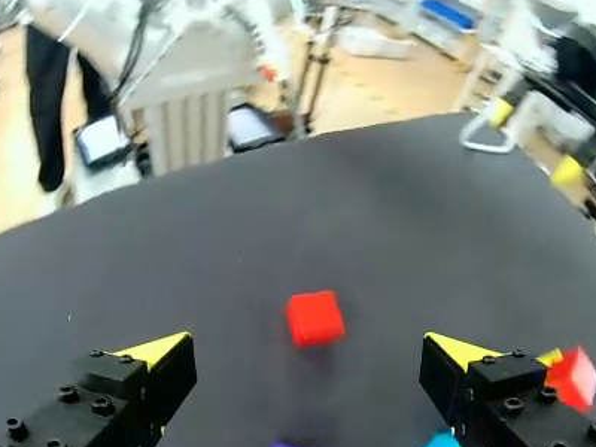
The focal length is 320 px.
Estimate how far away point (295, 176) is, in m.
0.325
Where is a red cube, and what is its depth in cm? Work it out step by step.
Location: (315, 316)
Opposite edges: (290, 324), (341, 312)
Size in the image = √((341 − 290)² + (324 − 312)²) = 52 px
Actual size ≈ 3.6 cm
Distance = focal length × actual size ÷ size in the image = 320 × 3.6 ÷ 52 = 22.2 cm
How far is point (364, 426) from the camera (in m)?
0.190
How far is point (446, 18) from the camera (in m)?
3.332
